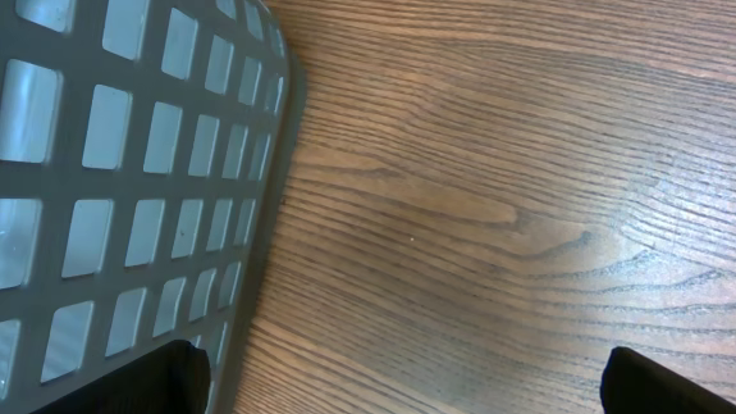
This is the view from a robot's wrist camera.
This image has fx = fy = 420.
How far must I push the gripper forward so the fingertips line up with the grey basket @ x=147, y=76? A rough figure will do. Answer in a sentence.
Along the tool axis, the grey basket sits beyond the tool tip by 7 centimeters.
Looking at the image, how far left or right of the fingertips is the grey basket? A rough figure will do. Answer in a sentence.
The left/right displacement of the grey basket relative to the tool tip is 8 centimeters left.
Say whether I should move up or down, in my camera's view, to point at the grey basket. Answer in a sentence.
In the wrist camera image, pointing straight at the grey basket requires the gripper to move up.
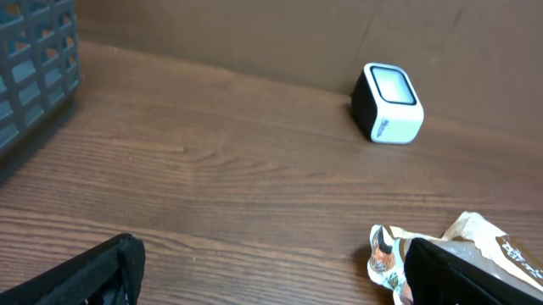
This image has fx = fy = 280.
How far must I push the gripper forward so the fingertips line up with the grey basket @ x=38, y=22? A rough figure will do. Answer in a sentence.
Along the tool axis, the grey basket sits beyond the tool tip by 19 centimeters.
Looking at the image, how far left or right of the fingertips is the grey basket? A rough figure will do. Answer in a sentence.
The left/right displacement of the grey basket relative to the tool tip is 20 centimeters left.
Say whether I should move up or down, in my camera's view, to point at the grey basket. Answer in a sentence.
In the wrist camera image, pointing straight at the grey basket requires the gripper to move up.
